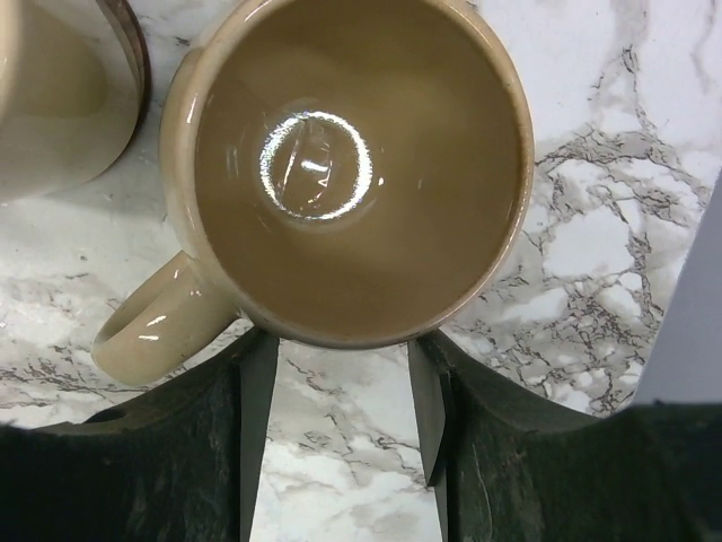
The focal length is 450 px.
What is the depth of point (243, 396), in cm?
10.1
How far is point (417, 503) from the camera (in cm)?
25.3
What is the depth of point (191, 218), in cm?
9.2
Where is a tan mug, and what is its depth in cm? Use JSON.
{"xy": [346, 141], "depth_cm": 14.7}
